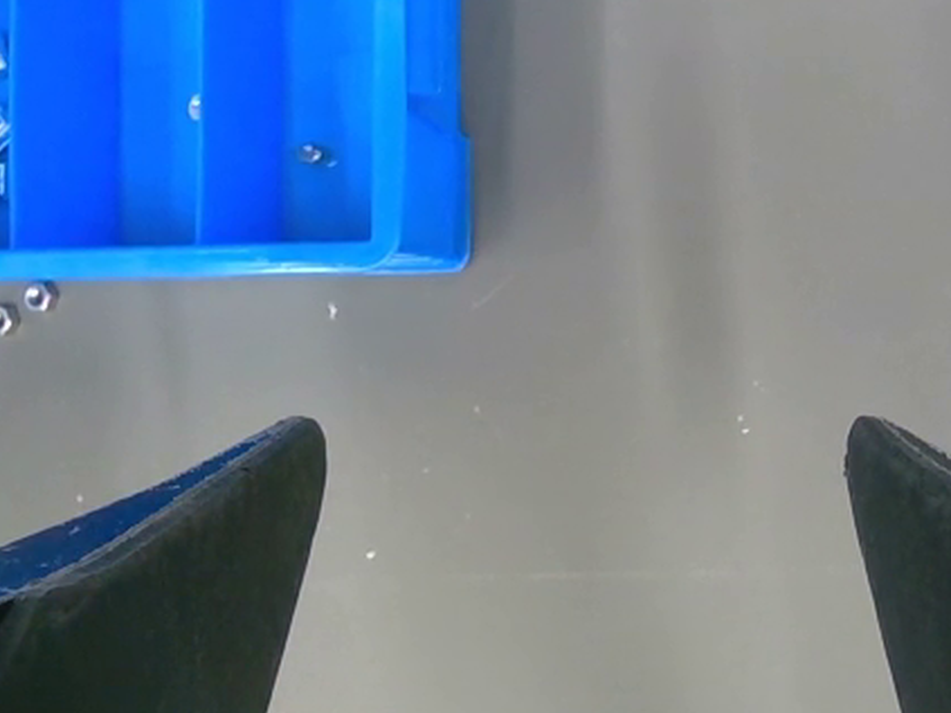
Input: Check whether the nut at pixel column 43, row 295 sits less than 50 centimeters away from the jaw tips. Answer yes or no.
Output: Yes.
